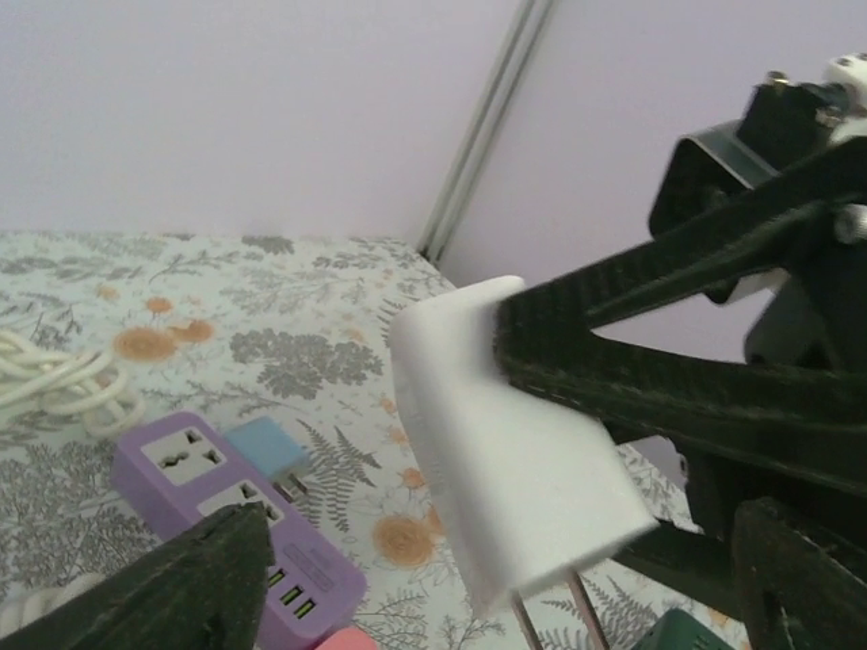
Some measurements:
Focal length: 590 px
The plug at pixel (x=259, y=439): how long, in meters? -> 0.052 meters or so.
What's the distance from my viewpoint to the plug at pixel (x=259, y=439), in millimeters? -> I'd say 365 millimeters.
